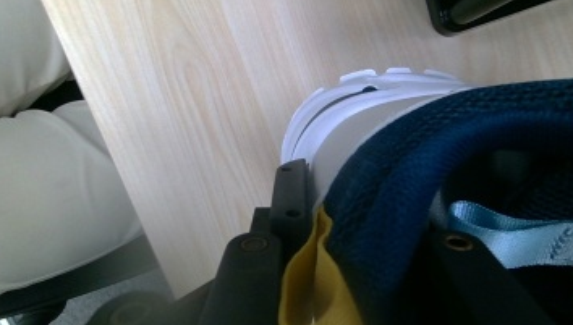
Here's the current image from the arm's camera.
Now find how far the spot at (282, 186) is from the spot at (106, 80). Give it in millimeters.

~196 mm

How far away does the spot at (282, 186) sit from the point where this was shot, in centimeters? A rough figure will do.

~9 cm

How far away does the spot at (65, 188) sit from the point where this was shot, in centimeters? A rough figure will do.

~35 cm

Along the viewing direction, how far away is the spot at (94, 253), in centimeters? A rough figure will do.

~39 cm

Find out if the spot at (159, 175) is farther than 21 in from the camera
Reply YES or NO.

NO

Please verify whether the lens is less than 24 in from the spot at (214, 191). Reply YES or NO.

YES

